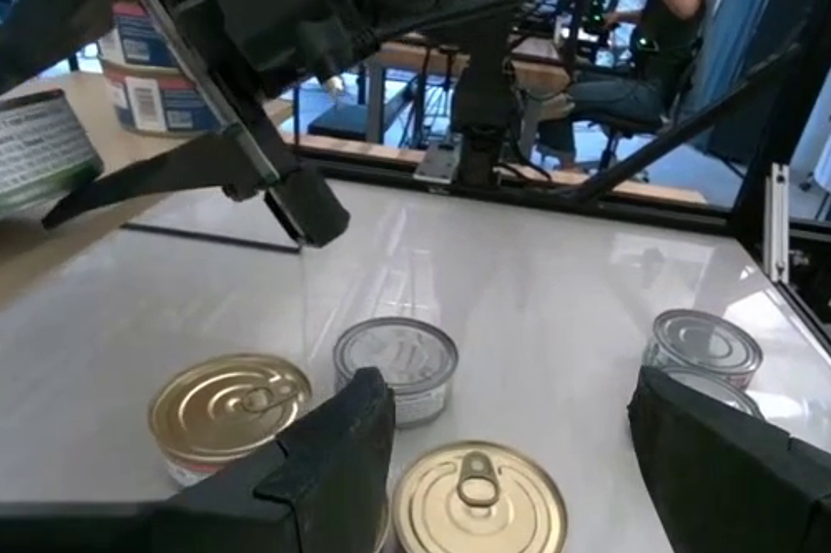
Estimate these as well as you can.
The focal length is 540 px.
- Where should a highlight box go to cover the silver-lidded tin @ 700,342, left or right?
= right
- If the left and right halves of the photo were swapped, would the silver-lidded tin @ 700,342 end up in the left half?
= yes
